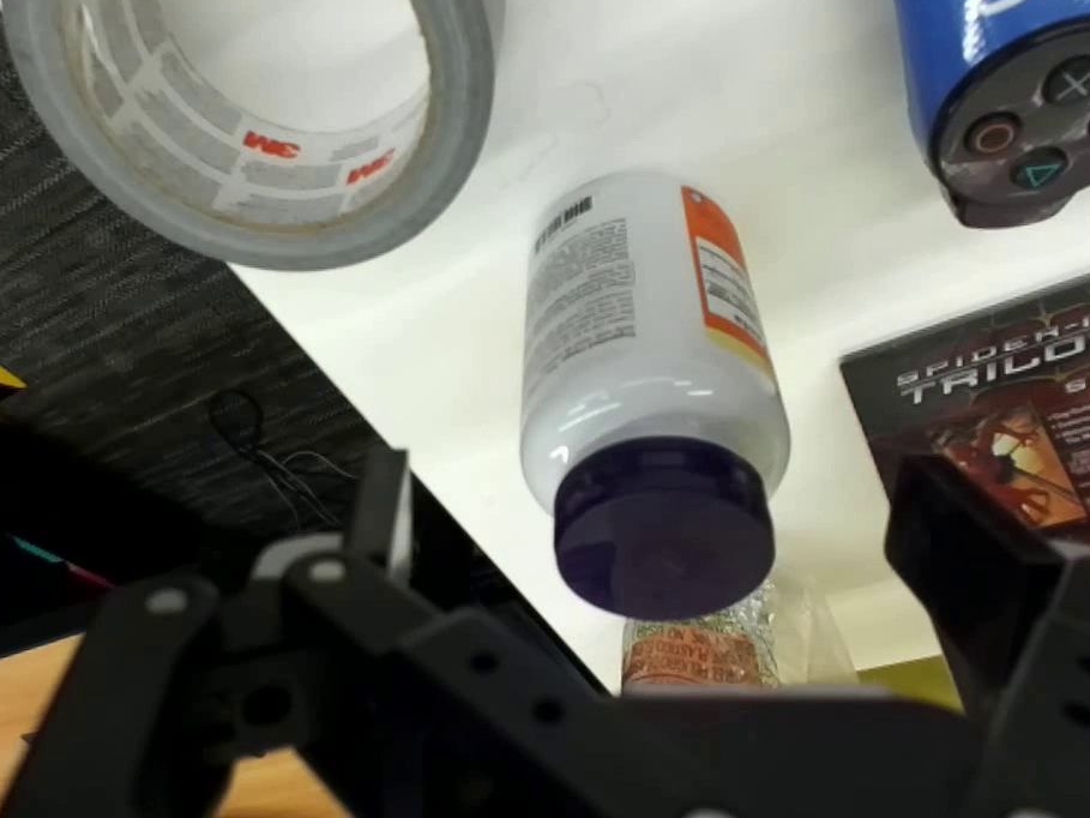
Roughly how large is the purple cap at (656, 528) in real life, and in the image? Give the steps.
Actual size ≈ 4.4 cm
Edges: (554, 528), (771, 528)
Apparent size = 771 − 554 = 217 px
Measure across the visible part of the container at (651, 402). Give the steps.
Actual size ≈ 5.7 cm
Edges: (523, 395), (780, 395)
Apparent size = 780 − 523 = 257 px
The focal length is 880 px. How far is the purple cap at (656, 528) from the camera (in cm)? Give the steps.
Distance = focal length × actual size ÷ apparent size = 880 × 4.4 ÷ 217 = 17.8 cm
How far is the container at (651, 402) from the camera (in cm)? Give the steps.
Distance = focal length × actual size ÷ apparent size = 880 × 5.7 ÷ 257 = 19.5 cm
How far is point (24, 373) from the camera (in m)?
1.40
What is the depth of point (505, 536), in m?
0.36
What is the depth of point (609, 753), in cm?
7.6
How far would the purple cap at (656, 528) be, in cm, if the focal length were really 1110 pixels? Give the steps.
Distance = focal length × actual size ÷ apparent size = 1110 × 4.4 ÷ 217 = 22.5 cm
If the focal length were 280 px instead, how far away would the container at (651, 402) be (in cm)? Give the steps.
Distance = focal length × actual size ÷ apparent size = 280 × 5.7 ÷ 257 = 6.2 cm
